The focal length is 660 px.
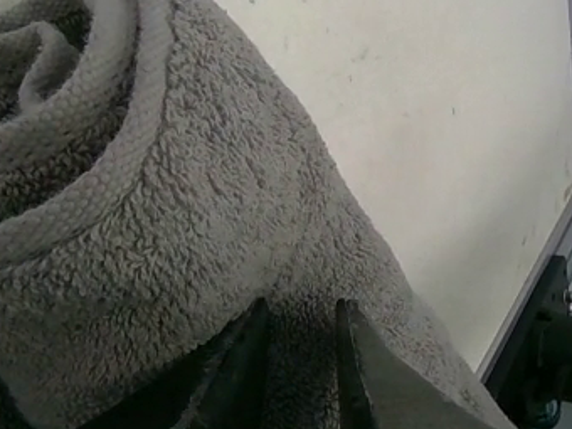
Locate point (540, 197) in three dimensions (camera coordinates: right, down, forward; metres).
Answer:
(0.208, -0.014, 0.519)

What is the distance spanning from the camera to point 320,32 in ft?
0.813

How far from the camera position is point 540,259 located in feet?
1.704

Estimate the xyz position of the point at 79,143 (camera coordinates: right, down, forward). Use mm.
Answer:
(-33, -11, 108)

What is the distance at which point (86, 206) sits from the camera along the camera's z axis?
105 millimetres

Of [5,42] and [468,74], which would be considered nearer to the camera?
[5,42]

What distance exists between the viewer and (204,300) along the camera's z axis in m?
0.119

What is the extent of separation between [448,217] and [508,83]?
0.467 ft

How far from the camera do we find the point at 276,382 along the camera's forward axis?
13.9 centimetres

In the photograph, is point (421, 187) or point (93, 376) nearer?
point (93, 376)

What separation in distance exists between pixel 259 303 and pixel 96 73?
5.4cm

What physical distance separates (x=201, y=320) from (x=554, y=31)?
0.520 m

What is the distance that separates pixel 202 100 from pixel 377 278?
6.0 cm

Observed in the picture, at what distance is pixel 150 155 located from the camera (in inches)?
4.36

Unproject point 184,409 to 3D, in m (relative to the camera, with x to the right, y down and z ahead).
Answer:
(-0.013, 0.026, 0.088)

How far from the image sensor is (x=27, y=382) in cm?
11.3

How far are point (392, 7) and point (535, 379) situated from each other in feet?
0.984

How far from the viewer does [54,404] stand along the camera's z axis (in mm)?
116

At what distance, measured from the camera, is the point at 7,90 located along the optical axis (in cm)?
11.2

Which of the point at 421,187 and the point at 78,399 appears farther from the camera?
the point at 421,187

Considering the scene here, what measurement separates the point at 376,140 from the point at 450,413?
0.695 feet

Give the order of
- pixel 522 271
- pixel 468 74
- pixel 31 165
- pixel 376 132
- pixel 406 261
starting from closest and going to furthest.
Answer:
1. pixel 31 165
2. pixel 376 132
3. pixel 406 261
4. pixel 468 74
5. pixel 522 271

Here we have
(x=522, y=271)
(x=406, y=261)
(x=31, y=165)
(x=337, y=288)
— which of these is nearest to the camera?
(x=31, y=165)
